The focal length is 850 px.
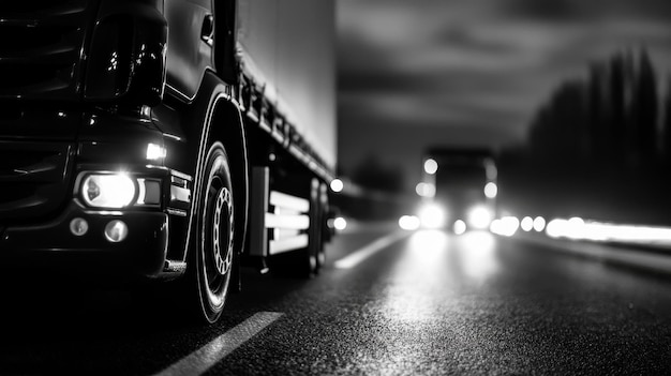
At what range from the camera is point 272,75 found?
7.59 metres

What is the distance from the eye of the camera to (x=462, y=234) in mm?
37500

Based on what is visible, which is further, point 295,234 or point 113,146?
point 295,234

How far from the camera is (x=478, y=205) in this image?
126ft

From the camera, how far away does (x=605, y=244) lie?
1984 centimetres

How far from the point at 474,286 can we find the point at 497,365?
207 inches

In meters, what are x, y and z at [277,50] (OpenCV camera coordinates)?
(-0.53, -1.26, 7.77)

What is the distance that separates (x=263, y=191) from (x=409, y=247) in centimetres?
1333

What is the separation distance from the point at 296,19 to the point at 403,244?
1317cm

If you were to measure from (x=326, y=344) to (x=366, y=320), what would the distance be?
49.1 inches

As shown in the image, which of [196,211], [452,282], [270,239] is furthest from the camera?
[452,282]

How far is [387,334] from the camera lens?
19.1 feet

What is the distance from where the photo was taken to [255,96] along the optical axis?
22.3 feet

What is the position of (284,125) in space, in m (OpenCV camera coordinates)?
(-0.50, -0.61, 8.38)

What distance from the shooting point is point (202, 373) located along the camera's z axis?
166 inches

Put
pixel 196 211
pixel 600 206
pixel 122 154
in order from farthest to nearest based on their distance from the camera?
pixel 600 206
pixel 196 211
pixel 122 154

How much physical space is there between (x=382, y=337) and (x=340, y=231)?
24605 millimetres

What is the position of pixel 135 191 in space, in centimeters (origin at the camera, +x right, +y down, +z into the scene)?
(-105, 2, 445)

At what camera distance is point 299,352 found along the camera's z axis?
16.3 ft

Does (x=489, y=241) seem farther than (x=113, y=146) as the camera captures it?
Yes

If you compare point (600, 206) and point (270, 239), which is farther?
point (600, 206)

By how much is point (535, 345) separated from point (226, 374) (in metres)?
2.30

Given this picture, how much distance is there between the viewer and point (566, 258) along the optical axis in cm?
1772
